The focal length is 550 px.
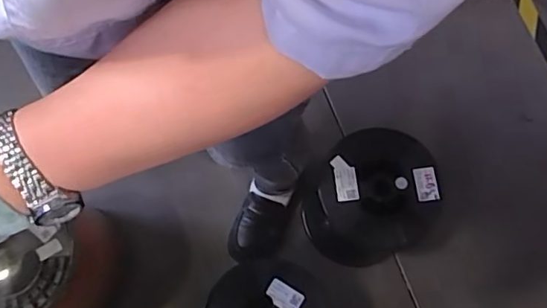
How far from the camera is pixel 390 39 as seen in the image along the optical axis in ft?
0.74

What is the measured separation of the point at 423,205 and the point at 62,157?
75.3 cm

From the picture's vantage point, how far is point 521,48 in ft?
4.42

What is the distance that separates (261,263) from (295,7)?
0.72 m

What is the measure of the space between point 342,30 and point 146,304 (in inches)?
42.15

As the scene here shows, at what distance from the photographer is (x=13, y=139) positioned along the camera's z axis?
0.28 m

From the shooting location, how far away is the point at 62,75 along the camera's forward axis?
640 millimetres

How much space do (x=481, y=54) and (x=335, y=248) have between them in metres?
0.61

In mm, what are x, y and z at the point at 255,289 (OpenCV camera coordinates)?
(-28, 218, 894)

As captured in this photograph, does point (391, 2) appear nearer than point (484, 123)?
Yes

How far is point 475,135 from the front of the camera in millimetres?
1326

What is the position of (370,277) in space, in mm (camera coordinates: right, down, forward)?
(212, 268, 1200)

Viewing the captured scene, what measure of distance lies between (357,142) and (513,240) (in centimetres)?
50.5

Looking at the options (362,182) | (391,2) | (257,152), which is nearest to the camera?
(391,2)

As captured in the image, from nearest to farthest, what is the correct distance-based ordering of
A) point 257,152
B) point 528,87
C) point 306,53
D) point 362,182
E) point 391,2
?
point 391,2 → point 306,53 → point 257,152 → point 362,182 → point 528,87

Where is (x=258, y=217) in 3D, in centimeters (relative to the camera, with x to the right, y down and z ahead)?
(-3.0, 13.3, 116.5)

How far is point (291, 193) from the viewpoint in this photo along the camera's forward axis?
115.6 cm

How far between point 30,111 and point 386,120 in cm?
102.9

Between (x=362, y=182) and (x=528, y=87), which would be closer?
(x=362, y=182)

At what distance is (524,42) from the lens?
1.35 metres

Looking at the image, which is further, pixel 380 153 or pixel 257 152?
pixel 380 153

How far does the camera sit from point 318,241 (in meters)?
1.21

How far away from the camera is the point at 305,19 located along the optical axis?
224 mm
